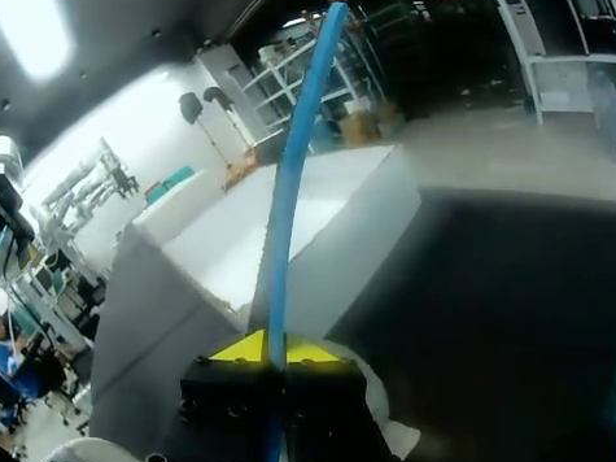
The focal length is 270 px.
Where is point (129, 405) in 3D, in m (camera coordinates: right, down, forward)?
(-0.270, 0.277, 0.295)

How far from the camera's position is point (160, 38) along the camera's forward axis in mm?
3369

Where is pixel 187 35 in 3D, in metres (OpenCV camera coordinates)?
(-2.049, -3.531, 3.640)

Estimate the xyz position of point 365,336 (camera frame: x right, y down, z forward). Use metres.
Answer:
(0.057, 0.102, 0.250)

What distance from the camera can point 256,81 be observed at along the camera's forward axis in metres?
3.903

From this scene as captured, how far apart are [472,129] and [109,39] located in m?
4.696

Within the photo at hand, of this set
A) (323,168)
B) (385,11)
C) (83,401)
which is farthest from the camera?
(385,11)

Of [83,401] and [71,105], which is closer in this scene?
[83,401]

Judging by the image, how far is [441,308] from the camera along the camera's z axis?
230 mm

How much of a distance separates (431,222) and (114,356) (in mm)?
654

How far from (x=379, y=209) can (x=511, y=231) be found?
16.3 cm

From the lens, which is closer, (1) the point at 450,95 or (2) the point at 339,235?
(2) the point at 339,235

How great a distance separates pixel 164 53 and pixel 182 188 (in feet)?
14.322

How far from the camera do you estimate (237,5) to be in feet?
10.027

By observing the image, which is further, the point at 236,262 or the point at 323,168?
the point at 236,262

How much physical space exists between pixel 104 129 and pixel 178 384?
4442 mm

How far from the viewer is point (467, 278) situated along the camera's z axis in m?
0.239

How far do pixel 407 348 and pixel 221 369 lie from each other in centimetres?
19.5

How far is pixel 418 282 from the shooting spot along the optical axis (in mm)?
271

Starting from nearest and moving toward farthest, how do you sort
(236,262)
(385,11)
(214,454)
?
(214,454)
(236,262)
(385,11)

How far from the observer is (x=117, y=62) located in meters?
3.036

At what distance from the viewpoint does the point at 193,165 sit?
159.88 inches

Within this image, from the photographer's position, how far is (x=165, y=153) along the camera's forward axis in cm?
376.6
